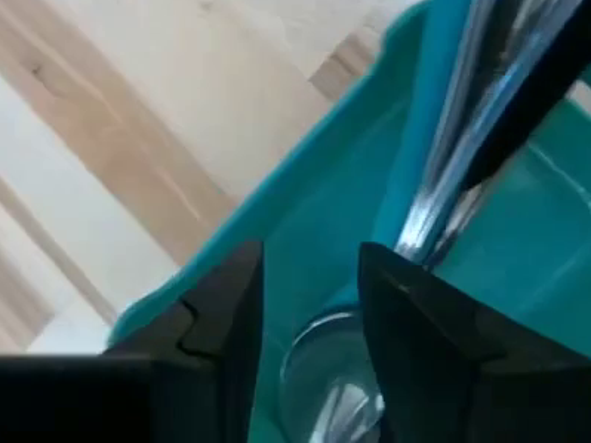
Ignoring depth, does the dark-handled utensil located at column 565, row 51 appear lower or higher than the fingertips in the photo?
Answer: The dark-handled utensil located at column 565, row 51 is higher in the photo.
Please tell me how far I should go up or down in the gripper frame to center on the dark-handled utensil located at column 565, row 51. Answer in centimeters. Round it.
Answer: It's 5 cm up.
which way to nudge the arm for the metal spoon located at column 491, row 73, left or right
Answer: Easy: right.
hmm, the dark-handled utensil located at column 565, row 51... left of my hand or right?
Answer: Pretty sure it's right.
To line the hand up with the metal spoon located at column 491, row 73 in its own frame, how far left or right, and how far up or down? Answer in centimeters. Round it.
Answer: The gripper should go 4 cm right and 4 cm up.
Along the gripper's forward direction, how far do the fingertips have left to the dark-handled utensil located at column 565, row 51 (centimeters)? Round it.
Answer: Roughly 1 cm.
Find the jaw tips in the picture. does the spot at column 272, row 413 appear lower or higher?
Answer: The spot at column 272, row 413 is lower in the picture.
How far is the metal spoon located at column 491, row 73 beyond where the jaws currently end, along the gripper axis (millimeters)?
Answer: Still 13 mm.
